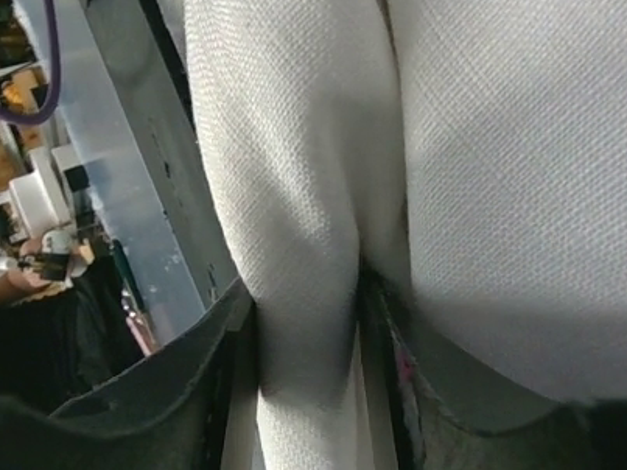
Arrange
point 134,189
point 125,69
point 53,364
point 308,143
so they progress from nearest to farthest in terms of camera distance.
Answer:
point 308,143, point 125,69, point 134,189, point 53,364

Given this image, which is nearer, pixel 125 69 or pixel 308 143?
pixel 308 143

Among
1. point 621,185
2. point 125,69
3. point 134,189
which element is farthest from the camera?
point 134,189

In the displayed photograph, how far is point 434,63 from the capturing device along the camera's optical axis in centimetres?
10.1

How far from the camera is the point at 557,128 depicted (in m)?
0.087

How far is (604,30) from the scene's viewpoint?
2.93 inches

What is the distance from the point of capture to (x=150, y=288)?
576 millimetres

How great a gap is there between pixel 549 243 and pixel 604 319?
1.4 centimetres

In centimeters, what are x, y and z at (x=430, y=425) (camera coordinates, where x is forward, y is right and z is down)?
(6.3, 1.2, 1.9)

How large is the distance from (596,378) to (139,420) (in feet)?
0.239

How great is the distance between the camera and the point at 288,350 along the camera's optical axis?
0.128m

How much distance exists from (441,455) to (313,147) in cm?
6.8

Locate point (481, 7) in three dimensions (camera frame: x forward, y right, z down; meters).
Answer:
(0.090, 0.026, -0.035)

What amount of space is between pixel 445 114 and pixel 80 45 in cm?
40.5

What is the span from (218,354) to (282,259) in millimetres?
30

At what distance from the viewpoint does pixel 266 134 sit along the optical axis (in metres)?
0.112

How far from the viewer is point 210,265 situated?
318mm

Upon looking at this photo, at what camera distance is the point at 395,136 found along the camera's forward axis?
0.118 meters

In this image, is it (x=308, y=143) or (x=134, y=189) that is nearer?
(x=308, y=143)

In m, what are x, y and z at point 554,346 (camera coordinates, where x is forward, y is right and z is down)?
(0.104, 0.041, 0.019)

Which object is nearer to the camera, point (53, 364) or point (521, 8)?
point (521, 8)

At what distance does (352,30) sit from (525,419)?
0.223 ft

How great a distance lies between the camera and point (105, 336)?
1.029 meters
